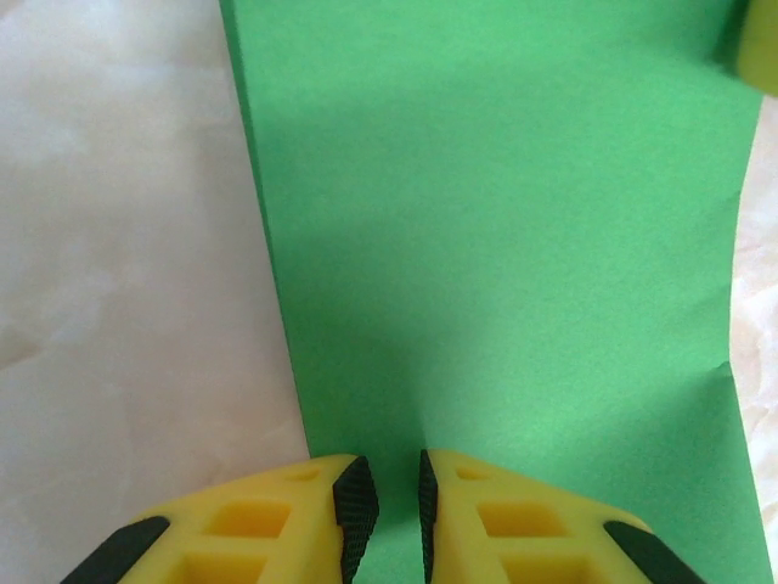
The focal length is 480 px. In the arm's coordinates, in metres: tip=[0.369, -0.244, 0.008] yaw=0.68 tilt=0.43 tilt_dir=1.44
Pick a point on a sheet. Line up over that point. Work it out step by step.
Sheet: pixel (511, 243)
Going straight down, the gripper lands at: (385, 470)
Gap right in the image ≈ 0.022 m
Gap up in the image ≈ 0.044 m
Image right, in the arm's axes = (cos(yaw), sin(yaw)) = (cos(0.68), sin(0.68)) = (0.778, 0.629)
Image up, in the arm's axes = (-sin(yaw), cos(yaw)) = (-0.629, 0.778)
Move = gap right × image right + gap up × image up = 0.022 × (0.778, 0.629) + 0.044 × (-0.629, 0.778) = (-0.011, 0.048) m
Goal = tip + move = (0.369, -0.244) + (-0.011, 0.048) = (0.358, -0.196) m
Distance to move = √((-0.011)² + 0.048²) = 0.049 m
Lined up already (within 0.02 m)? 0.049 ≥ 0.02, so no
